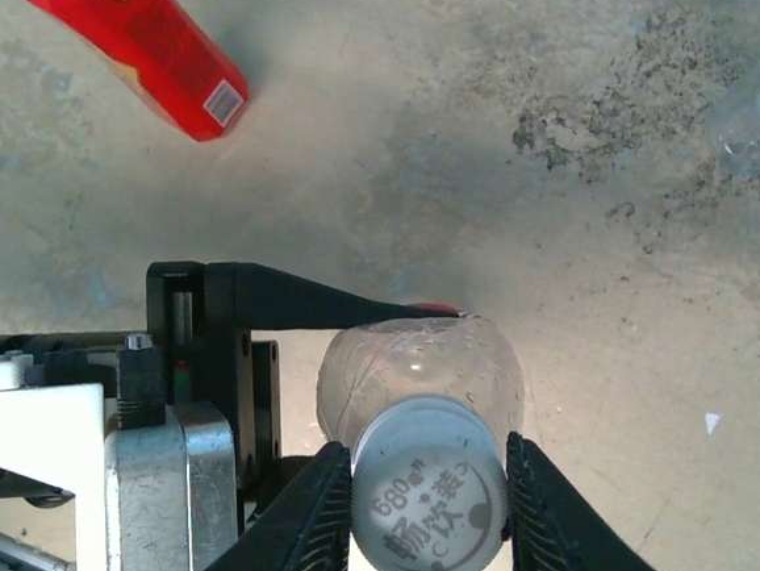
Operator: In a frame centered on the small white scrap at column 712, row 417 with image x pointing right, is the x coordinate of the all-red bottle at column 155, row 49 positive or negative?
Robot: negative
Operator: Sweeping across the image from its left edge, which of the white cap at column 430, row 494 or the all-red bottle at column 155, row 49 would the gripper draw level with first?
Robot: the all-red bottle
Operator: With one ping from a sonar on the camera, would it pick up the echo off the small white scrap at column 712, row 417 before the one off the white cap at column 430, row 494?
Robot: no
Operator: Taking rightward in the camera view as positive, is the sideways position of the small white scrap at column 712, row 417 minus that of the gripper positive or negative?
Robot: positive
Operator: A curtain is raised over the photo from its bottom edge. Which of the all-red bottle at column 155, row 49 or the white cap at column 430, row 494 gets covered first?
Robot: the white cap
